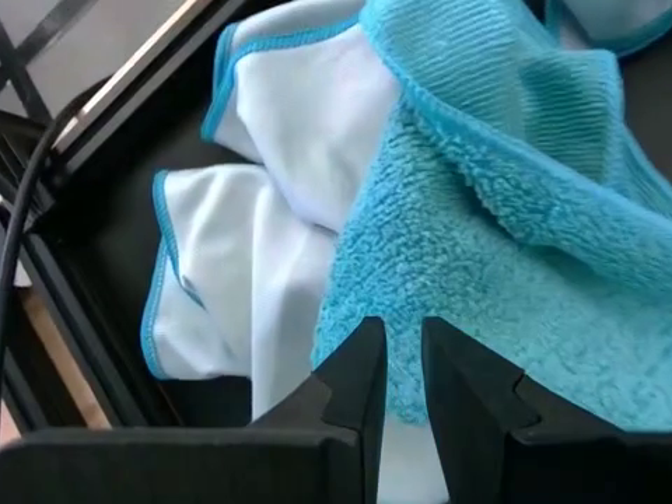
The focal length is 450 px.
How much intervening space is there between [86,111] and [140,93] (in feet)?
0.128

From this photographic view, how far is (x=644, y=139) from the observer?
0.173 meters

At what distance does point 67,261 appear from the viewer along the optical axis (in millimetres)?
248

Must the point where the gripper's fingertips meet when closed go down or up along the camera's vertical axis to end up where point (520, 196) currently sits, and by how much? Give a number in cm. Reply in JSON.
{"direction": "up", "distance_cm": 3.6}

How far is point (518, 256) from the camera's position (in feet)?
0.444

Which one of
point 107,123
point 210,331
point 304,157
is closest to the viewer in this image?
point 304,157

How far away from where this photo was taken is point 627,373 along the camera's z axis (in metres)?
0.130

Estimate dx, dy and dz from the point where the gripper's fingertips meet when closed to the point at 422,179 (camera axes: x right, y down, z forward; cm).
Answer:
(0.8, -4.1, 2.1)

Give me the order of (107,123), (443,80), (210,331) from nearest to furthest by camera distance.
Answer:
1. (443,80)
2. (210,331)
3. (107,123)

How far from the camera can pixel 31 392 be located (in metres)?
0.242

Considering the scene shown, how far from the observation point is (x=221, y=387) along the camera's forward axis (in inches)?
9.17

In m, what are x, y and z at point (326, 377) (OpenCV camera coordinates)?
(-0.001, 0.020, 0.072)

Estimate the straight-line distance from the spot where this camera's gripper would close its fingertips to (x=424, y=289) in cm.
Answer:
2.5

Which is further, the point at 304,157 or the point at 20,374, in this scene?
the point at 20,374

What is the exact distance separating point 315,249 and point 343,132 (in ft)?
0.153

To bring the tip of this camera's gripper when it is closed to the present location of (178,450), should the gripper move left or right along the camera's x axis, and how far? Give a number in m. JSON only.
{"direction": "left", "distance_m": 0.029}

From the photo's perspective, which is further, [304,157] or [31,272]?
[31,272]

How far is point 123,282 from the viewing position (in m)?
0.253

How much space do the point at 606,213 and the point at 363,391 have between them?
0.093 meters

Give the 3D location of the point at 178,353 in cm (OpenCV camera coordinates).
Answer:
(-7.3, 4.7, 21.4)

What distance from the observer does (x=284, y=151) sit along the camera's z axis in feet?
0.590

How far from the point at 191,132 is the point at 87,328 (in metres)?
0.113

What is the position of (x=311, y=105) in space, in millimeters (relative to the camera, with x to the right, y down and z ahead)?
(-10, -58, 182)

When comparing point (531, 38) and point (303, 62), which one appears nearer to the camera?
point (531, 38)

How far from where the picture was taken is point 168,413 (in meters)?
0.231

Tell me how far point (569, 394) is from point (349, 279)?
2.89 inches

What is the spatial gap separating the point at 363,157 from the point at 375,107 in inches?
0.78
